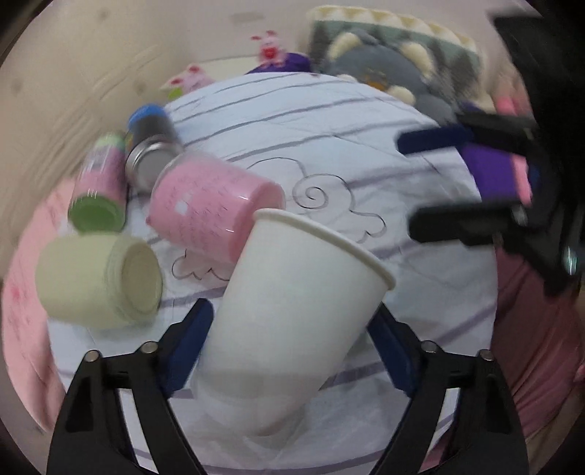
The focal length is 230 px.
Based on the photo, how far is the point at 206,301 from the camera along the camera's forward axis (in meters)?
0.10

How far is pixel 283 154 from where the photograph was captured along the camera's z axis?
0.633ft

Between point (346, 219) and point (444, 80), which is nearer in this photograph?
point (346, 219)

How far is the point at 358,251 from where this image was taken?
7.3cm

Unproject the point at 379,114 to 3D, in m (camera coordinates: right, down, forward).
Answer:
(0.100, -0.138, 0.205)

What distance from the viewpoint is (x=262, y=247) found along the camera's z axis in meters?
0.08

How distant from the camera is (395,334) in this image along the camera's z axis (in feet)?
0.26

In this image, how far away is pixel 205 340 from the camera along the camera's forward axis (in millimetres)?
95

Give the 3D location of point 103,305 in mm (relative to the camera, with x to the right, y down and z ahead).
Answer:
(-113, 40, 100)

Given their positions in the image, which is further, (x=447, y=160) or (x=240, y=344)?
(x=447, y=160)

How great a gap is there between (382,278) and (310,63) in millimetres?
942

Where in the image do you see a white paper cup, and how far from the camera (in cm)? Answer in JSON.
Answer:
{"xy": [293, 311], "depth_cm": 7.6}

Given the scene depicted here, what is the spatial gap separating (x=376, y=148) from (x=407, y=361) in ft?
0.58

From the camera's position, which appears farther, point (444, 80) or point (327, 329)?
point (444, 80)

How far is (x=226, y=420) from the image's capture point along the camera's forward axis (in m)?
0.08

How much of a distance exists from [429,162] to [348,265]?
0.16m

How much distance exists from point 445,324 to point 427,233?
7.5 centimetres

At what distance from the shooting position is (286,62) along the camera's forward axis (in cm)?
63.5
